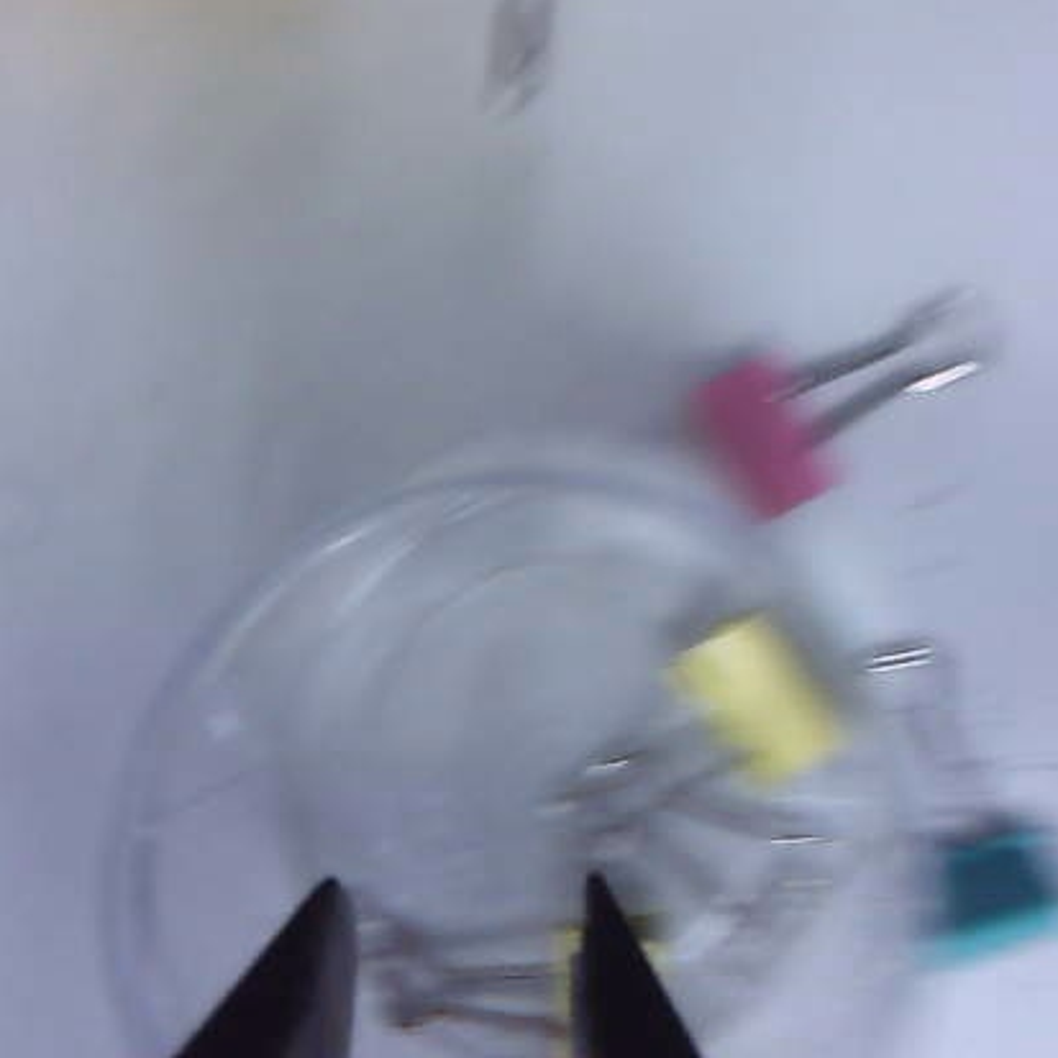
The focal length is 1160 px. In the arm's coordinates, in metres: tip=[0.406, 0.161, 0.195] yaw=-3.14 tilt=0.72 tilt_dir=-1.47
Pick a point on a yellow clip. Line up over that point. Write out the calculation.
Yellow clip: pixel (764, 703)
Where the gripper would land: (586, 757)
Gap right in the picture ≈ 0.030 m
Gap up in the picture ≈ 0.011 m
Picture right, in the arm's axes = (cos(yaw), sin(yaw)) = (cos(-3.14), sin(-3.14)) = (-1.000, -0.002)
Picture up, in the arm's axes = (-sin(yaw), cos(yaw)) = (0.002, -1.000)
Move = gap right × picture right + gap up × picture up = 0.030 × (-1.000, -0.002) + 0.011 × (0.002, -1.000) = (-0.030, -0.011) m
Target = tip + move = (0.406, 0.161) + (-0.030, -0.011) = (0.376, 0.150) m
Distance to move = √((-0.030)² + (-0.011)²) = 0.032 m
Lined up before moving (within 0.02 m)? 0.032 ≥ 0.02, so no
